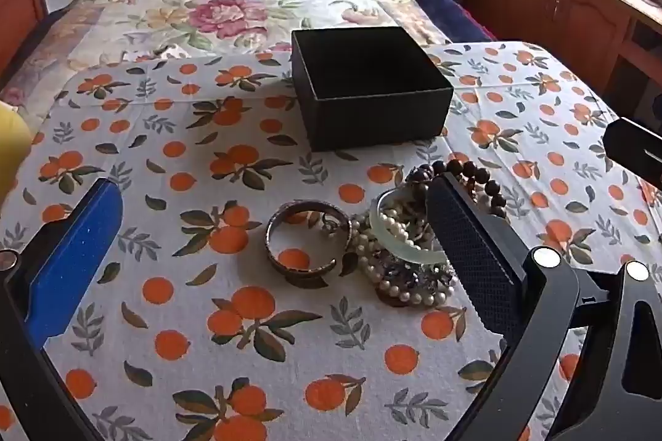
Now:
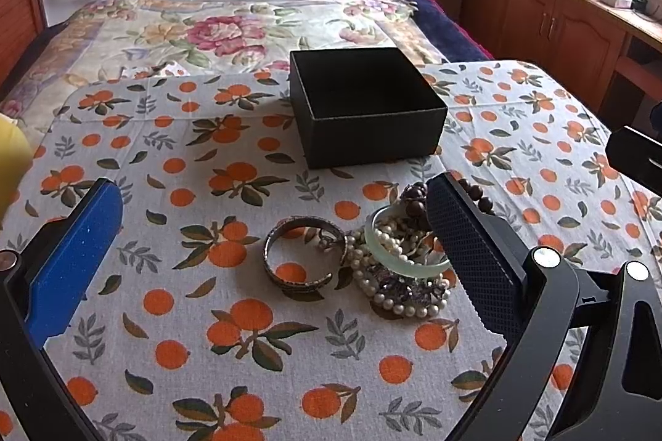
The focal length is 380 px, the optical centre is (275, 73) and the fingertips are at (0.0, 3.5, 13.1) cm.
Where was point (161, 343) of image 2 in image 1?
[161, 334]
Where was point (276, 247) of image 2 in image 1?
[278, 232]
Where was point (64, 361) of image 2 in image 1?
[63, 353]
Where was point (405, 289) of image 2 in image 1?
[411, 275]
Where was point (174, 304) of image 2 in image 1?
[174, 292]
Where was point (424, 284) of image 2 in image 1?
[431, 271]
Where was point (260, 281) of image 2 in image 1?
[262, 267]
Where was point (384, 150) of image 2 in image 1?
[389, 131]
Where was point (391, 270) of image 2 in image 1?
[397, 256]
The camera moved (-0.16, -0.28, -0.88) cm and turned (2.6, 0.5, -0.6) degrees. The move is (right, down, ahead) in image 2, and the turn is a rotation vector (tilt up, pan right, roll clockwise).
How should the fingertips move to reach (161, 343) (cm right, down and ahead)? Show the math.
Same point in image 1: (161, 334)
Lens distortion: too large to triangulate
Depth by eye ≈ 18.4 cm
Right of the camera ≈ -7.0 cm
Down from the camera ≈ 16.8 cm
Offset = (right, down, depth) - fingertips = (-7.0, 16.8, 18.4) - (0.0, 3.5, 13.1) = (-7.0, 13.3, 5.3) cm
Between the fingers? no
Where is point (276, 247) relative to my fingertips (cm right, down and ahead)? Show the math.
Same point in image 1: (278, 232)
Lens distortion: too large to triangulate
Depth by eye ≈ 25.7 cm
Right of the camera ≈ 0.1 cm
Down from the camera ≈ 12.7 cm
Offset = (right, down, depth) - fingertips = (0.1, 12.7, 25.7) - (0.0, 3.5, 13.1) = (0.1, 9.2, 12.6) cm
Between the fingers? no
